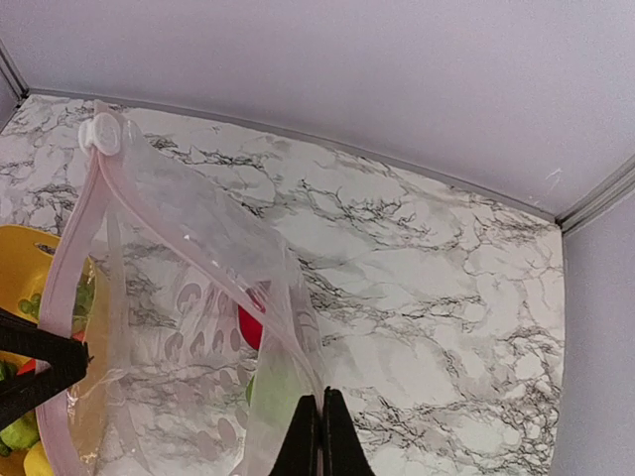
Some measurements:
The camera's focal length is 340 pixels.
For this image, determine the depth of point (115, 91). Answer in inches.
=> I'd say 21.1 inches.
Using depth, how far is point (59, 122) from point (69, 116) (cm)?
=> About 2.5 centimetres, straight-line.
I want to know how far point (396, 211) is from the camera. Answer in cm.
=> The camera is 48.1 centimetres from point (396, 211).
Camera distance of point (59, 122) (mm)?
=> Close to 502 millimetres.
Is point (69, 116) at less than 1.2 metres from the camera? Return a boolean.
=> True
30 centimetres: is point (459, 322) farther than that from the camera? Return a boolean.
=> True
